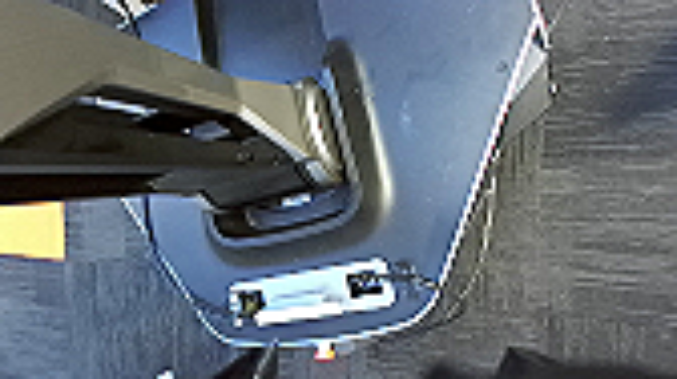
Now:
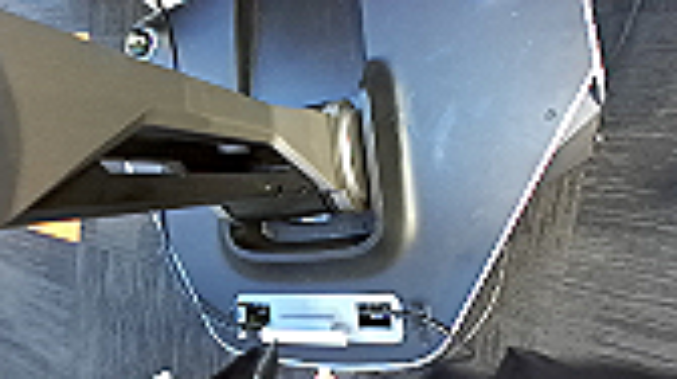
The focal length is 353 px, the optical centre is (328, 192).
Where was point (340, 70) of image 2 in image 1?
[302, 55]
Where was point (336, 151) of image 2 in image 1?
[305, 124]
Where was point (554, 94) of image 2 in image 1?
[502, 47]
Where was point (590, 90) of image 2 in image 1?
[534, 39]
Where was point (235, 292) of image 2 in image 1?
[227, 284]
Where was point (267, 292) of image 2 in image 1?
[258, 277]
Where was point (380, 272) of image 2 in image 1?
[364, 239]
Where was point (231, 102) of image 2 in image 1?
[195, 72]
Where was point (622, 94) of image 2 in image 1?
[572, 50]
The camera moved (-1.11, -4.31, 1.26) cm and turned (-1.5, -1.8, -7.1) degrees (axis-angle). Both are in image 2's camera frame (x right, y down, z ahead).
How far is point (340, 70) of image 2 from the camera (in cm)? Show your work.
In image 1: (302, 55)
Lens distortion: small
Without the rotation = (302, 55) rotated by (1.5, 1.8, 7.1) degrees = (331, 43)
Parallax in y = 43 - 70 = -27 px
Pixels from centre = 43 - 192 = -149 px
Depth = (focal length * move down - pixels from centre * move ahead) / parallax = (353 * (-4.31) - (-149) * 1.26) / (-27) = (-1521.43 - (-187.74)) / (-27) = -1333.69 / (-27) = 49.4 cm
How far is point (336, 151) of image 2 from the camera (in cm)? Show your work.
In image 1: (305, 124)
Lens distortion: small
Without the rotation = (305, 124) rotated by (1.5, 1.8, 7.1) degrees = (325, 113)
Parallax in y = 113 - 151 = -38 px
Pixels from centre = 113 - 192 = -79 px
Depth = (focal length * move down - pixels from centre * move ahead) / parallax = (353 * (-4.31) - (-79) * 1.26) / (-38) = (-1521.43 - (-99.54)) / (-38) = -1421.89 / (-38) = 37.4 cm
